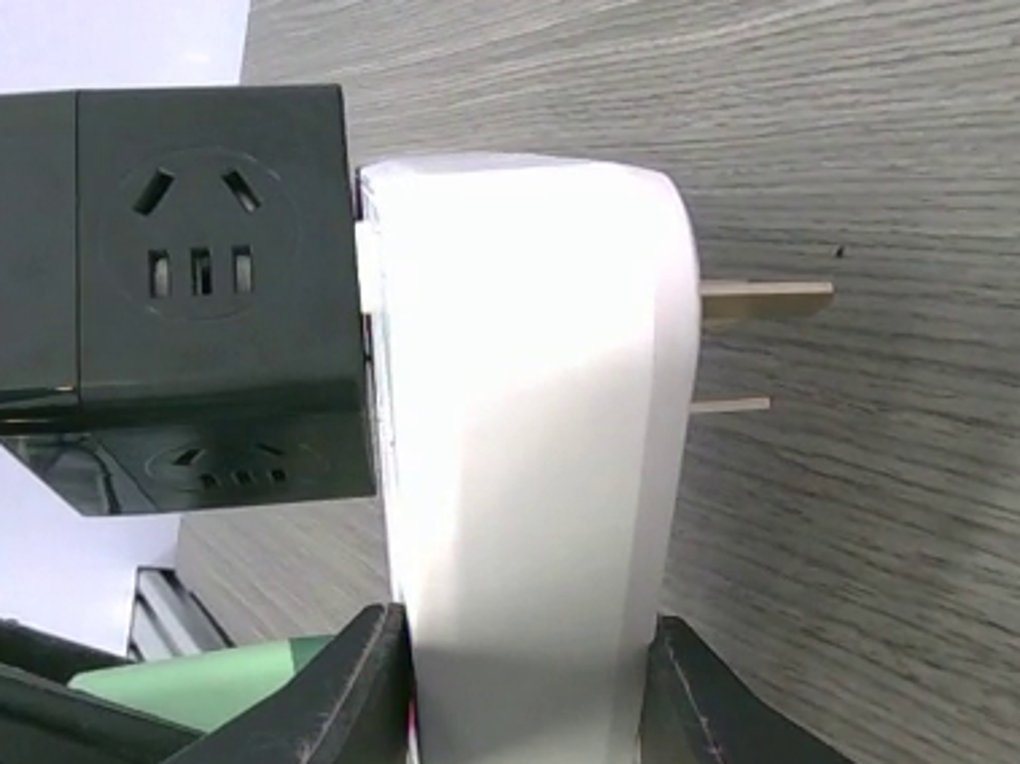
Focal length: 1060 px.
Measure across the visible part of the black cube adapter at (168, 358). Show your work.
Real size ≈ 6.1 cm
Endpoints: (150, 91), (179, 510)
Size in the image = √((179 − 150)² + (510 − 91)²) = 420 px
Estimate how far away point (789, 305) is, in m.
0.15
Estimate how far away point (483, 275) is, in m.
0.10
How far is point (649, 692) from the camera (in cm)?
13.2
